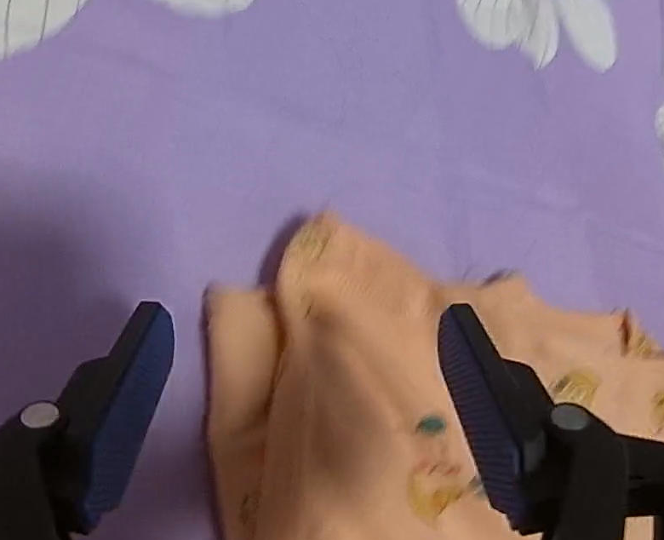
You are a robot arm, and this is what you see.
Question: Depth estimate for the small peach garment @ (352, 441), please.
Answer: 15.8cm.

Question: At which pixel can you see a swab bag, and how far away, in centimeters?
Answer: No swab bag visible.

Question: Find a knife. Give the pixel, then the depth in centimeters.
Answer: Can't see any knife.

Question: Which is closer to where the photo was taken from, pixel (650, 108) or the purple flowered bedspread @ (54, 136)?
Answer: The purple flowered bedspread @ (54, 136).

